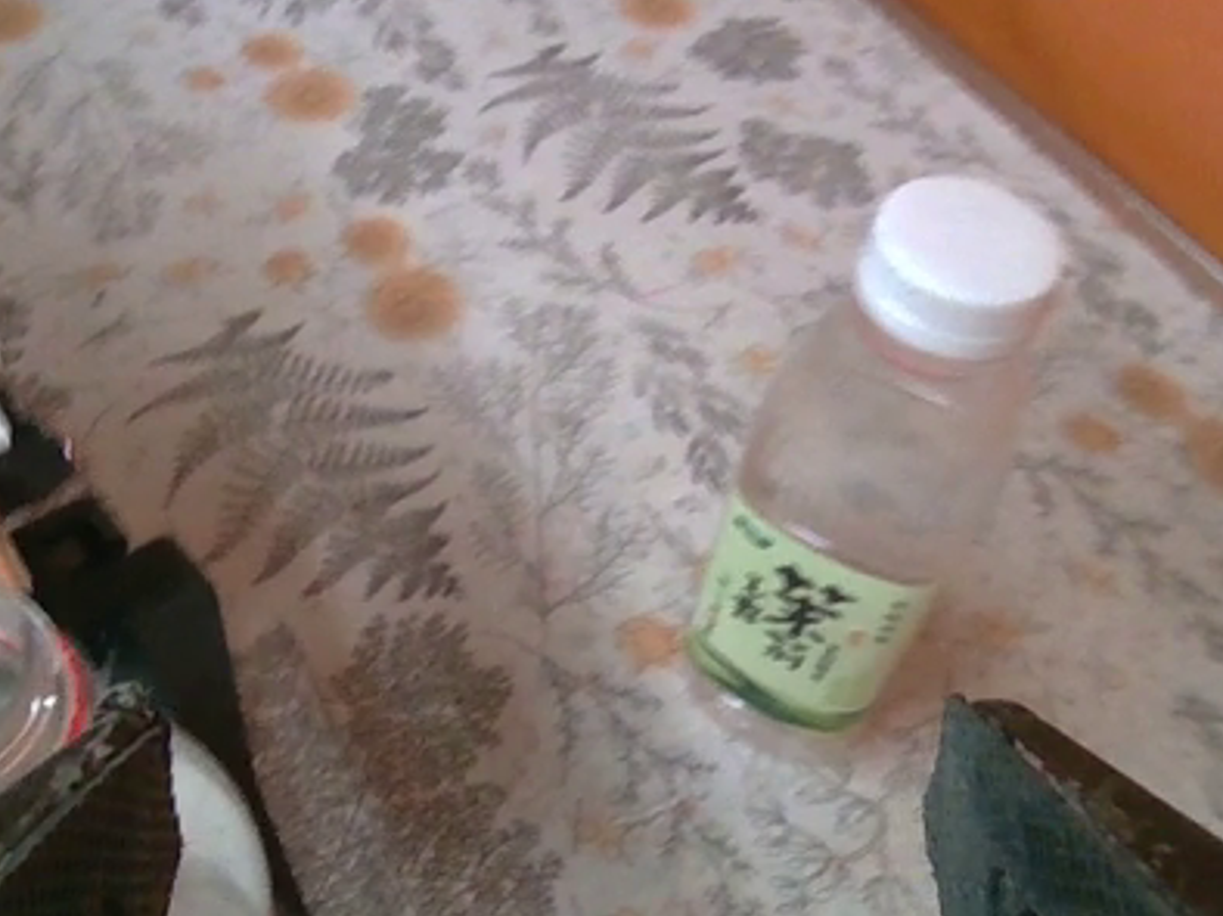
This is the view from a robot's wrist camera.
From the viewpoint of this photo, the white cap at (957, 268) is 242 mm away.
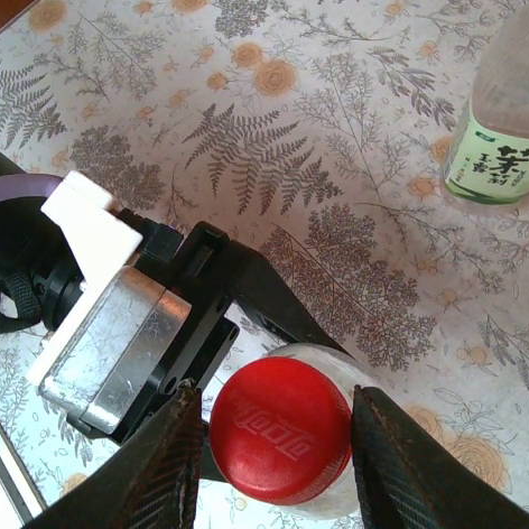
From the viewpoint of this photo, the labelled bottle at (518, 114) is 221 mm away.
